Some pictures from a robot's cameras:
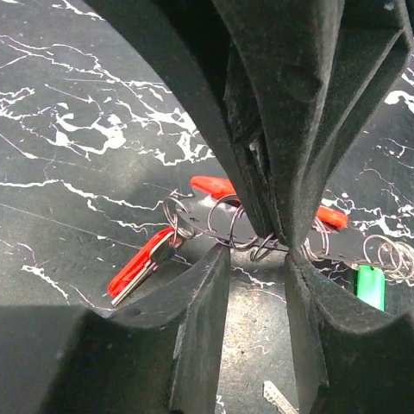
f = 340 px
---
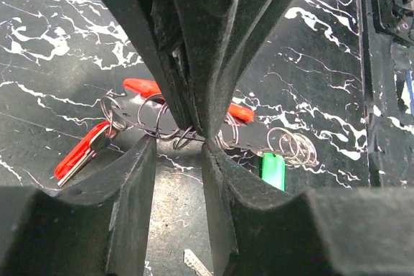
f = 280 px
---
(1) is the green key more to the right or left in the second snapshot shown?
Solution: right
